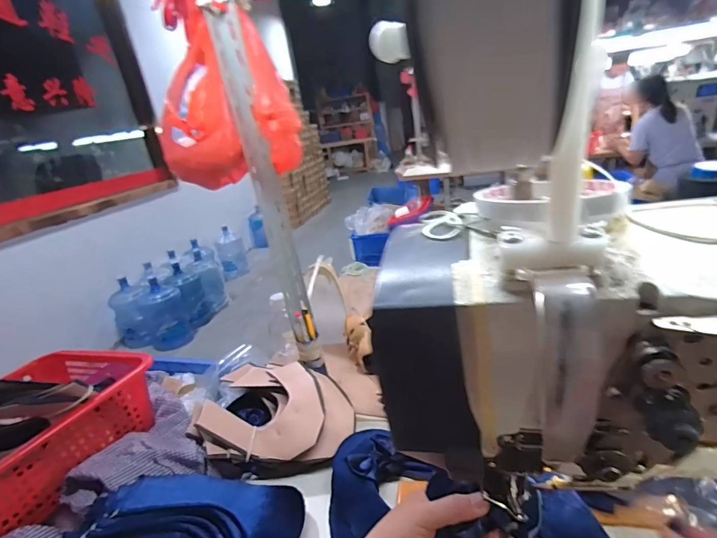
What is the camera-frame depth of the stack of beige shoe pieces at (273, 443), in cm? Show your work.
Edges: (192, 420), (355, 419)
True size parallel to the image plane ~ 28.5 cm
Apparent size = sqrt((355 - 192)**2 + (420 - 419)**2) = 163 px
Focal length ~ 400 px
Depth = focal length * true size / apparent size = 400 * 28.5 / 163 = 69.9 cm
